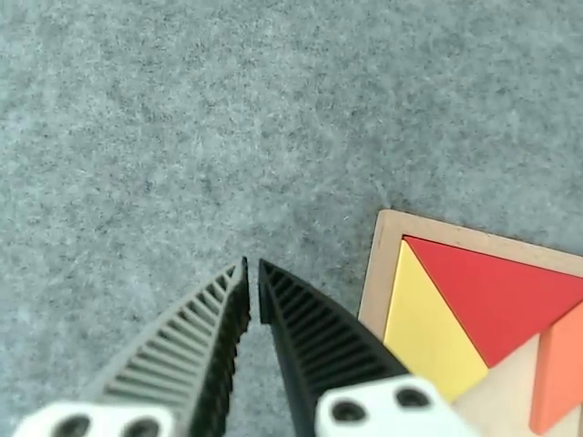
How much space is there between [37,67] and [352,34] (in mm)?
146

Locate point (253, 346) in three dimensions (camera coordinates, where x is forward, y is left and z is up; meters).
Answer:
(0.176, 0.016, -0.054)

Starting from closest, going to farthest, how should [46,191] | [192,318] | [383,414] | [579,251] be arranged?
[383,414]
[192,318]
[46,191]
[579,251]

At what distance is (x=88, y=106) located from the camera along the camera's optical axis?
18.3 centimetres

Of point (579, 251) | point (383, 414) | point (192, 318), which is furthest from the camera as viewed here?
point (579, 251)

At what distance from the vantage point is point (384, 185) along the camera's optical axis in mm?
194

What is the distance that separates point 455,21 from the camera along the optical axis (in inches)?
8.35

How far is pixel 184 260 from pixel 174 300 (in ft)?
0.057

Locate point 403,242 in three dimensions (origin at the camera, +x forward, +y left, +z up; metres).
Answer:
(0.182, -0.050, -0.010)

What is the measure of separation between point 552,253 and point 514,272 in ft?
0.071

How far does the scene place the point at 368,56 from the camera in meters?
0.203

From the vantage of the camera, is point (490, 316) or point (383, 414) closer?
point (383, 414)

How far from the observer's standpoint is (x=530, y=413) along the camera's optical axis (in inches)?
7.20

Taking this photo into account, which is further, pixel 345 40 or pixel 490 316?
pixel 345 40

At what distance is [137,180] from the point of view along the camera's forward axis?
0.593 ft

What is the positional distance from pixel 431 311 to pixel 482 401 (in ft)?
0.155

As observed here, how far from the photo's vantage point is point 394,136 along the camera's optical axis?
199mm

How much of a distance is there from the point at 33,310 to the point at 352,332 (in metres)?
0.141

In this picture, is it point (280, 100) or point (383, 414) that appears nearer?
point (383, 414)

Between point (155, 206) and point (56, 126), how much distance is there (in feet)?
0.183

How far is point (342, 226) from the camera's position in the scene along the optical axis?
0.189 m

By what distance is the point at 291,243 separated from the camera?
18.4 centimetres

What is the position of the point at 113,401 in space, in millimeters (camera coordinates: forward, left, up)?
(76, 32, -33)
